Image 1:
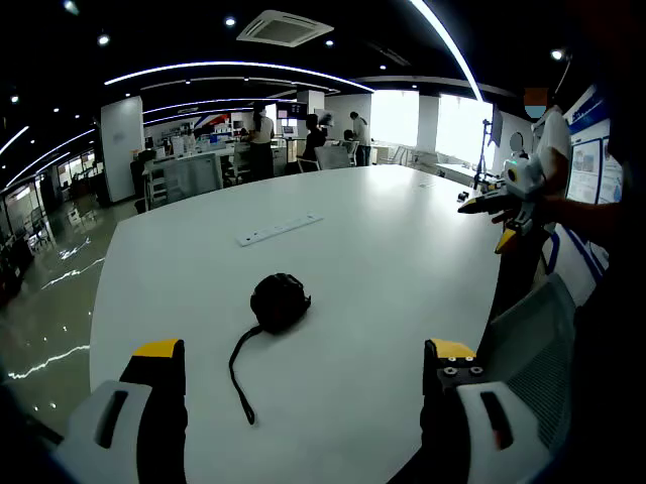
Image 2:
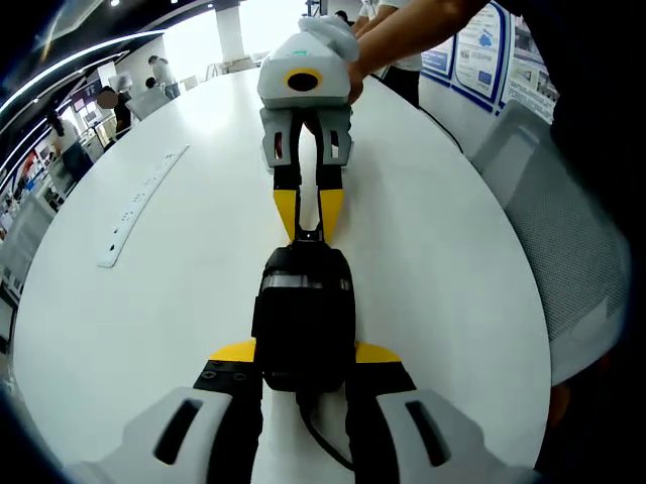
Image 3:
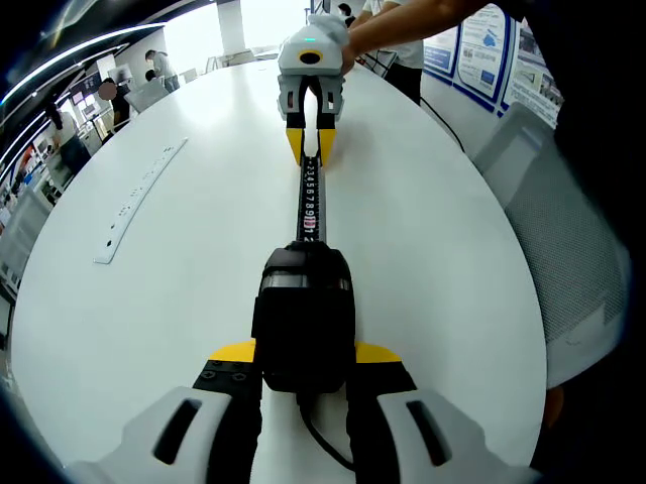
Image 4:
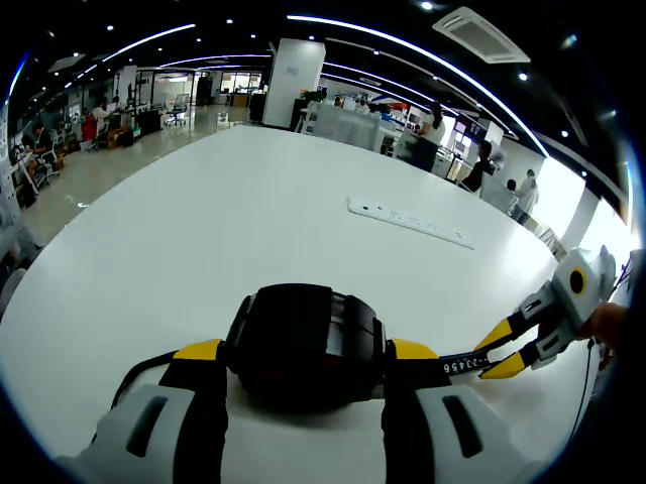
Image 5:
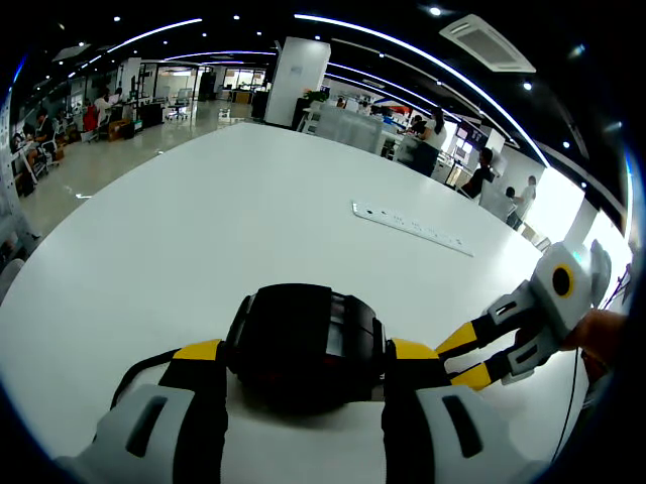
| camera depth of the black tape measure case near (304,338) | 81 mm |
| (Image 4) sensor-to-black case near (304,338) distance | 75 mm |
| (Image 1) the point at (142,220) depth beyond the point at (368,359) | 420 mm |
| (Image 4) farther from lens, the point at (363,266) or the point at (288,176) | the point at (288,176) |
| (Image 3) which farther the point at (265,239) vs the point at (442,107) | the point at (442,107) |
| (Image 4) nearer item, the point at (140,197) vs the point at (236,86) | the point at (140,197) |
